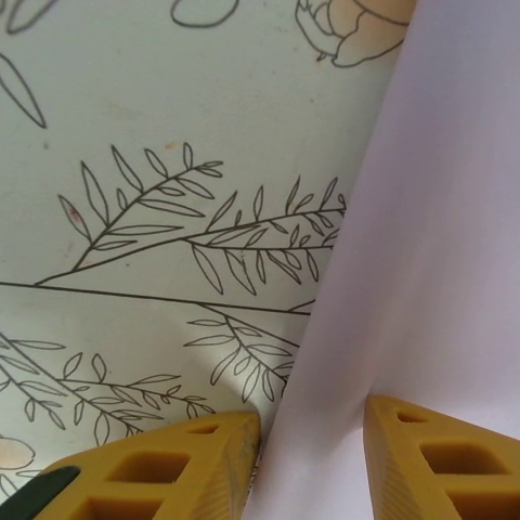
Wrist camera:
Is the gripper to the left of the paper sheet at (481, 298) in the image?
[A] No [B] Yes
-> B
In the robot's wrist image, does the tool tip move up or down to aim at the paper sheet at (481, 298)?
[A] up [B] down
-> A
